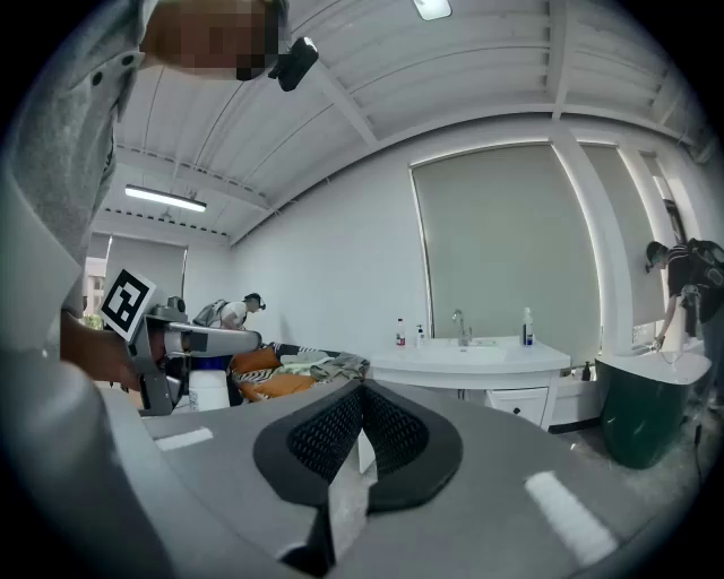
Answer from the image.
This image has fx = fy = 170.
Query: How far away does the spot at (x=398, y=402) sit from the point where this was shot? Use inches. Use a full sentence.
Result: The z-distance from the camera to the spot at (x=398, y=402) is 3.1 in.
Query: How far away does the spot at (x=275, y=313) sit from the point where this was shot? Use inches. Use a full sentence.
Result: The z-distance from the camera to the spot at (x=275, y=313) is 89.6 in.
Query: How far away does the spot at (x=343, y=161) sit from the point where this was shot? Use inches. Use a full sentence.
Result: The z-distance from the camera to the spot at (x=343, y=161) is 63.9 in.
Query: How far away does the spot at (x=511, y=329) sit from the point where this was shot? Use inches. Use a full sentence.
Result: The z-distance from the camera to the spot at (x=511, y=329) is 41.9 in.
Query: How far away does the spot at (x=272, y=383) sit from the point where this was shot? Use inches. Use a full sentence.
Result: The z-distance from the camera to the spot at (x=272, y=383) is 46.5 in.
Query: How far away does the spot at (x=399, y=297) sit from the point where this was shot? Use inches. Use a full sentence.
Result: The z-distance from the camera to the spot at (x=399, y=297) is 54.2 in.
